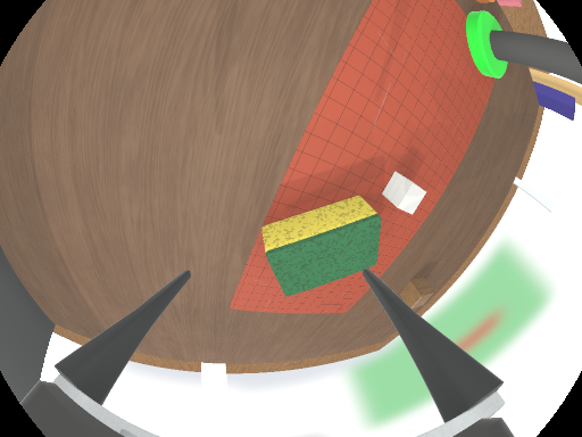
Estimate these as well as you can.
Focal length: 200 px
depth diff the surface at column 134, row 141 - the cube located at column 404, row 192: -5 cm
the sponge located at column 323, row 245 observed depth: 16 cm
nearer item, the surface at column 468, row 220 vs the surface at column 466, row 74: the surface at column 466, row 74
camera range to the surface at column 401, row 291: 34 cm
